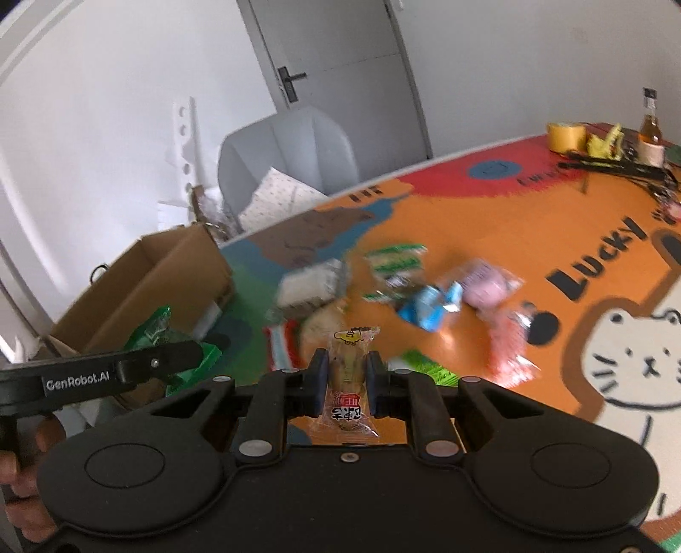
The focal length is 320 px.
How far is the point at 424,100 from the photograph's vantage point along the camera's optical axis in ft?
5.559

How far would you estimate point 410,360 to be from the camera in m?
0.209

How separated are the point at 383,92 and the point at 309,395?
2.007 m

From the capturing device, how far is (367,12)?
139.4cm

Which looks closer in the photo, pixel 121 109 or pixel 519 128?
pixel 519 128

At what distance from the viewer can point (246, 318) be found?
1.089 ft

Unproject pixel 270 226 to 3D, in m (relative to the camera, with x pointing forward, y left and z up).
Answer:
(0.526, 0.134, 0.092)

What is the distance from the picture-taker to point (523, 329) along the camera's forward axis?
7.62 inches

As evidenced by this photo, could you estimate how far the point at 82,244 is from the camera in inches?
65.84

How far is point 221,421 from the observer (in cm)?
7.3

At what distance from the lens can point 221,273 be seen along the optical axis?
342mm

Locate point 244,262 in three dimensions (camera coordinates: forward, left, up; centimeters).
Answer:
(44.6, 15.2, 2.7)

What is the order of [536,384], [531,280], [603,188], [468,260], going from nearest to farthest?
[536,384]
[531,280]
[468,260]
[603,188]

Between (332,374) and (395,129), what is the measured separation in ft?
6.594

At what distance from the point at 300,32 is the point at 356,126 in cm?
69.9

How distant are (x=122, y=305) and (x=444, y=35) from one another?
1.638 meters

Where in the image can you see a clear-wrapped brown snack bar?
(347, 374)

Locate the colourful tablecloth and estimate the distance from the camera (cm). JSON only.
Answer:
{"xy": [532, 230], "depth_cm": 30.2}

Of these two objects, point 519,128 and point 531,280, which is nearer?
point 531,280
